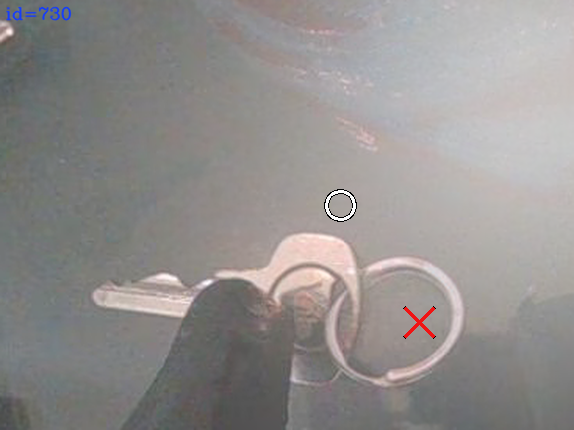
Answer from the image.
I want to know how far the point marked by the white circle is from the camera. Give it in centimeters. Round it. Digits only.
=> 13
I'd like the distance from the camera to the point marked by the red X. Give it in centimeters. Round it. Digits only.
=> 12
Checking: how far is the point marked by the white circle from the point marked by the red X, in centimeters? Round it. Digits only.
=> 3
